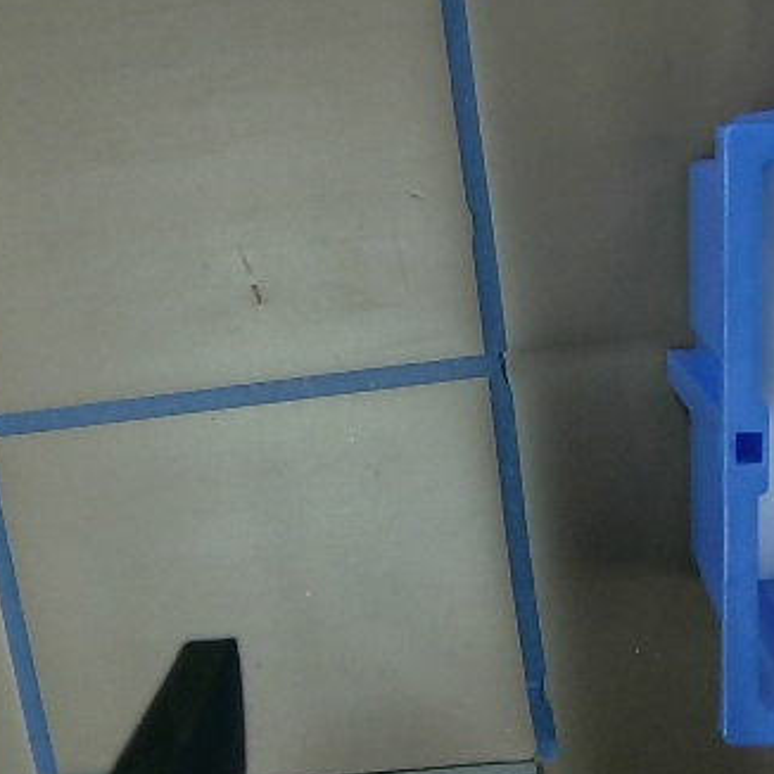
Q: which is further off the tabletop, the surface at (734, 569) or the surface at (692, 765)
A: surface at (734, 569)
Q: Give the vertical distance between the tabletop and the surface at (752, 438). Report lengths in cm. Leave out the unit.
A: 13.4
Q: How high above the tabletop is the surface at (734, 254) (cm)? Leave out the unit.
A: 13.2
